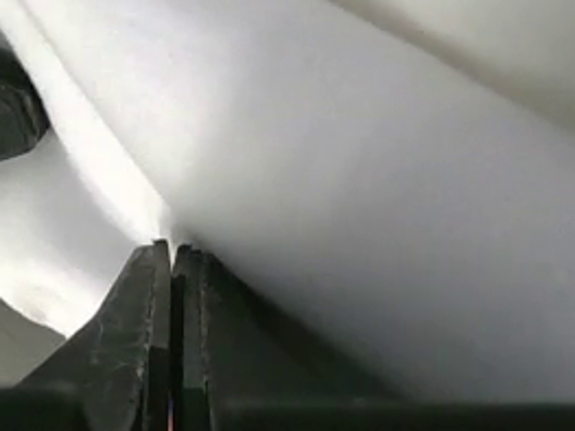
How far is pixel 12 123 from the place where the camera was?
6.27 inches

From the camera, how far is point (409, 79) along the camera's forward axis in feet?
0.350

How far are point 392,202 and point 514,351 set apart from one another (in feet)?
0.070

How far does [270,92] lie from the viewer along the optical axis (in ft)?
0.372

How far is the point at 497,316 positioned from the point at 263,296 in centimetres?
3.7

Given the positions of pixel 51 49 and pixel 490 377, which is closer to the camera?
pixel 490 377

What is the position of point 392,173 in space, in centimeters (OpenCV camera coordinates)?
(1.2, -0.5, 10.4)

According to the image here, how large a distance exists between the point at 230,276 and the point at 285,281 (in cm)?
1.2

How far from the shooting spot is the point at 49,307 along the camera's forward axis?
0.613ft

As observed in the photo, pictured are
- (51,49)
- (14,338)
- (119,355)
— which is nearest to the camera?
(119,355)

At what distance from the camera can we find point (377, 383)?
113 mm

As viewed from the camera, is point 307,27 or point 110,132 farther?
point 110,132

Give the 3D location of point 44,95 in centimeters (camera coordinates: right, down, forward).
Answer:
(-4.5, -2.3, 15.6)

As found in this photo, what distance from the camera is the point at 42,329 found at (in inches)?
10.45

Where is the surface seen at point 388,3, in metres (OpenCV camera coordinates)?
(0.013, -0.027, 0.111)

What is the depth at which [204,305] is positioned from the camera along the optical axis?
0.112 metres

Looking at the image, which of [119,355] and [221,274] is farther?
[221,274]

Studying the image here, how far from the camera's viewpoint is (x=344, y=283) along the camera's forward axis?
0.361 ft

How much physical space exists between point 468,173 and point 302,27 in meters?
0.031

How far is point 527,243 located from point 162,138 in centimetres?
5.5

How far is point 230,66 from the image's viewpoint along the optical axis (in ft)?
0.383

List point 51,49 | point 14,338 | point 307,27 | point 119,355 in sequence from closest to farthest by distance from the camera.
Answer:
point 119,355
point 307,27
point 51,49
point 14,338
